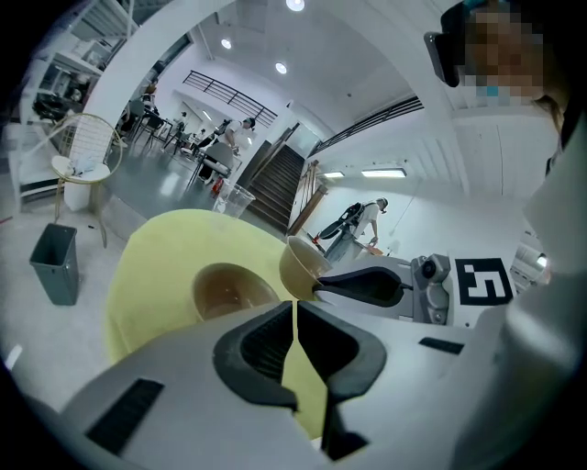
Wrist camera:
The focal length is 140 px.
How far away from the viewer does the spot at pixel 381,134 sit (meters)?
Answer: 1.85
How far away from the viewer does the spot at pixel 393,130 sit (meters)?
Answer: 1.59
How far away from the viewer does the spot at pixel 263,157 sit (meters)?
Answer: 2.32
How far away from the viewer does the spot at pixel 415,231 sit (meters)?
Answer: 1.87
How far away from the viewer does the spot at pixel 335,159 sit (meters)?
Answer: 3.77
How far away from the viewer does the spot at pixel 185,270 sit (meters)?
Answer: 0.18
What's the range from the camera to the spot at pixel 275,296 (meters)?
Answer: 0.19
